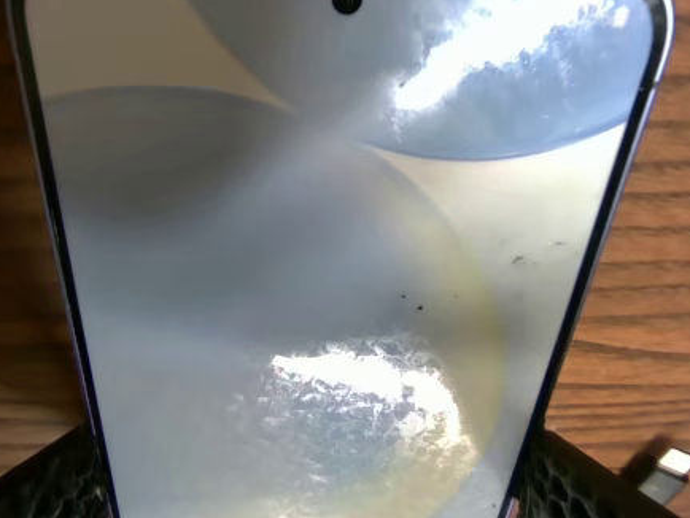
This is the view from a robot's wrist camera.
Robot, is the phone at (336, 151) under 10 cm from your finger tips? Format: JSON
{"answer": true}

